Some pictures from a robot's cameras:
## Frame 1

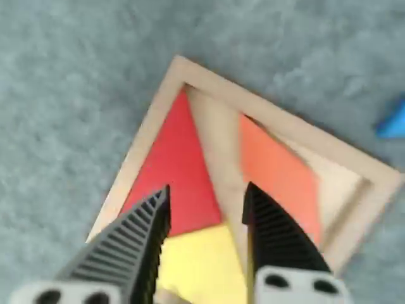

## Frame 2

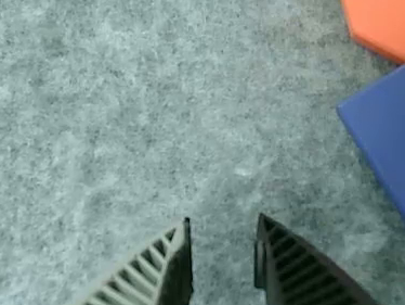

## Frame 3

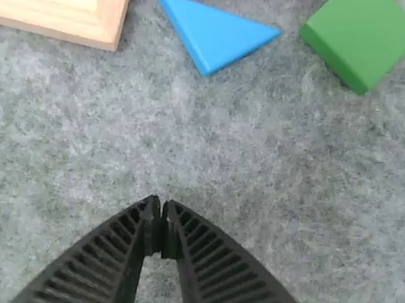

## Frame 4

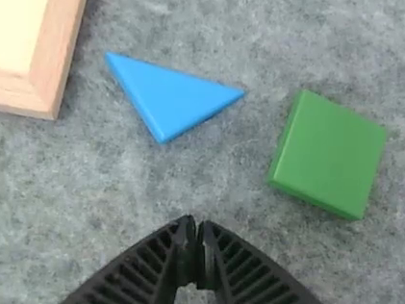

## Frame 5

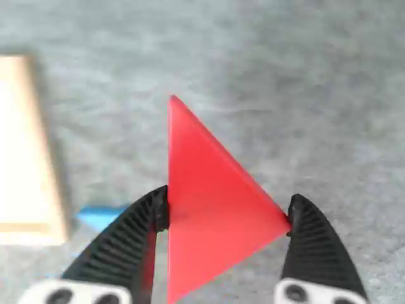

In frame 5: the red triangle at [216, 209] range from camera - 116 mm.
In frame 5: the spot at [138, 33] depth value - 153 mm.
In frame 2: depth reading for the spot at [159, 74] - 166 mm.
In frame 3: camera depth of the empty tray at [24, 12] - 124 mm.
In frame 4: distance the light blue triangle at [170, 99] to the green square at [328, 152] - 57 mm.
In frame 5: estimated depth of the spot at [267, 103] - 166 mm.
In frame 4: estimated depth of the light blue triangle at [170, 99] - 145 mm.
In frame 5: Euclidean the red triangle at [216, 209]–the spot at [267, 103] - 79 mm.
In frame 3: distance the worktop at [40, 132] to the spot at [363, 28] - 127 mm.
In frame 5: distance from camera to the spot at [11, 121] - 169 mm.
